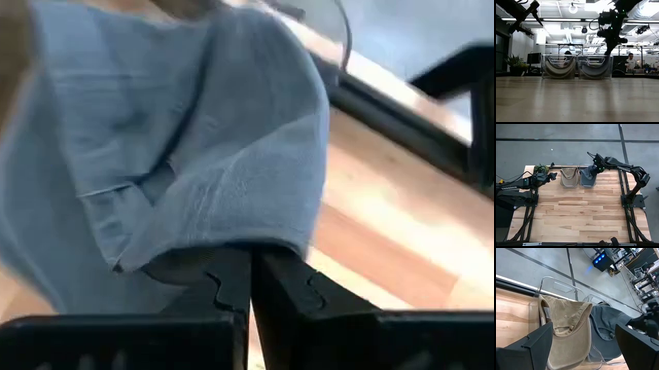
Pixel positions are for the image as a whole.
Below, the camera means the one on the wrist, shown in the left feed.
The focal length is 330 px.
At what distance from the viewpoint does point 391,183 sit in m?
0.259

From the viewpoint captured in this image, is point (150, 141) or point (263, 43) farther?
point (150, 141)

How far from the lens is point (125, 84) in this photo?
0.621 ft

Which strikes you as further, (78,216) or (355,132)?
(355,132)

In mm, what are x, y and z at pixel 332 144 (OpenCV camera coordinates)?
(64, -31, 258)

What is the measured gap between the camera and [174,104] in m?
0.196

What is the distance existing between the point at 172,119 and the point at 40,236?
0.113 meters

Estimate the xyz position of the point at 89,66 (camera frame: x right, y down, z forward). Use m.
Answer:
(-0.088, -0.066, 0.180)

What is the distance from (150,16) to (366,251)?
23.8cm

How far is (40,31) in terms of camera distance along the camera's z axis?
167 mm

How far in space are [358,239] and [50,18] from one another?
24.3 cm

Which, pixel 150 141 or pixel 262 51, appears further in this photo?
pixel 150 141

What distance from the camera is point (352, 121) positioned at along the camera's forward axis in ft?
0.850

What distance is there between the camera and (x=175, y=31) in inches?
7.51

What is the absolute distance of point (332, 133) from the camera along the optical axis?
25.8 cm

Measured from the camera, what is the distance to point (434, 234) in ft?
0.854

